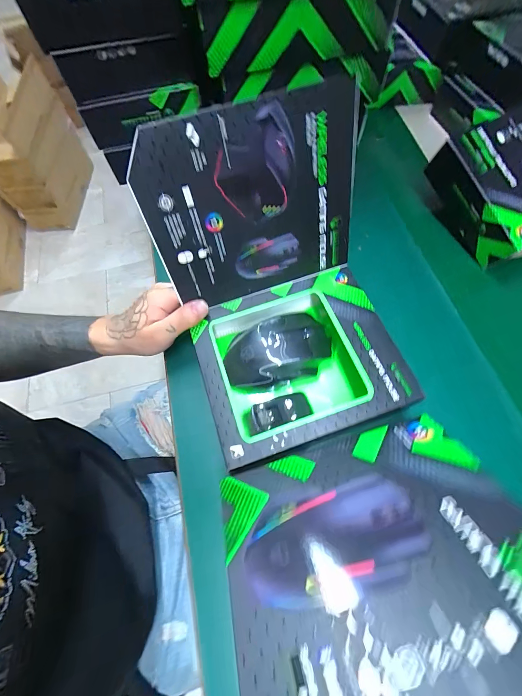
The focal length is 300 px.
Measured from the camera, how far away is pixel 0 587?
190mm

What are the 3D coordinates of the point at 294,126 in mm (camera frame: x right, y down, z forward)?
(25, -165, 224)

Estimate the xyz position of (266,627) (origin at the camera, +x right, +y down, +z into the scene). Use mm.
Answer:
(3, 150, 161)

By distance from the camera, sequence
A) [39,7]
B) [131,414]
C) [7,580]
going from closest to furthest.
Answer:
[7,580] → [39,7] → [131,414]

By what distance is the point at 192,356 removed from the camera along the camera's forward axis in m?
0.340

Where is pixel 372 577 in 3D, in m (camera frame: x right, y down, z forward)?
(0.064, 0.132, 0.172)

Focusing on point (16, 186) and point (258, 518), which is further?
point (16, 186)

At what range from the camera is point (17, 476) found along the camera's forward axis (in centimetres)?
23.7

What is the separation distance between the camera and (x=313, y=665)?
147 millimetres

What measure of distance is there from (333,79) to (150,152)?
0.464ft

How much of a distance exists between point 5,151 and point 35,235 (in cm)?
46.8

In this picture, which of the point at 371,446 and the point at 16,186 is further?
the point at 16,186

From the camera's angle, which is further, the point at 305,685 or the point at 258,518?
the point at 258,518

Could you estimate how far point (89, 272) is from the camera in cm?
134.8

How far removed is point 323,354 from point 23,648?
12.15 inches

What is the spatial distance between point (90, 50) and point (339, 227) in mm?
346

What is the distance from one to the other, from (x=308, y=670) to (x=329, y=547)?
0.184 ft

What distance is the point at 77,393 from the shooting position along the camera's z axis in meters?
1.067

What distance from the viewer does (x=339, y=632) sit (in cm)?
15.5

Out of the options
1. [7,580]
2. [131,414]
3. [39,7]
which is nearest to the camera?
[7,580]

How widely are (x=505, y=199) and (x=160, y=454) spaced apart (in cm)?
56.0

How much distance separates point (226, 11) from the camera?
262 millimetres

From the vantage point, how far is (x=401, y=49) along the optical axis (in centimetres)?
50.0
